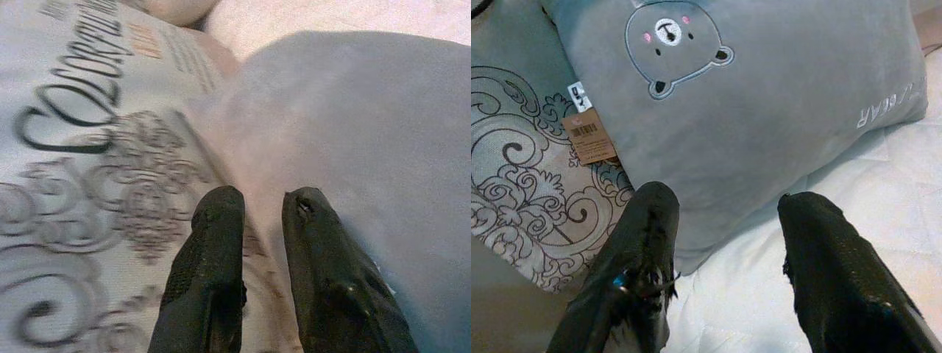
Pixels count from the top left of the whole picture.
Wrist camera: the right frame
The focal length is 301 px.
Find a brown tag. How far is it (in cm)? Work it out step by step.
Position in the image: (590, 136)
Opposite edges: (578, 113), (600, 161)
Apparent size = √((600 − 578)² + (161 − 113)²) = 53 px
True size ≈ 5.1 cm
Distance = focal length × true size ÷ apparent size = 301 × 5.1 ÷ 53 = 29.0 cm
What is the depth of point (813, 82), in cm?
27.0
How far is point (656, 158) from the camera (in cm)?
26.4
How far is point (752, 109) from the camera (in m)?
0.256
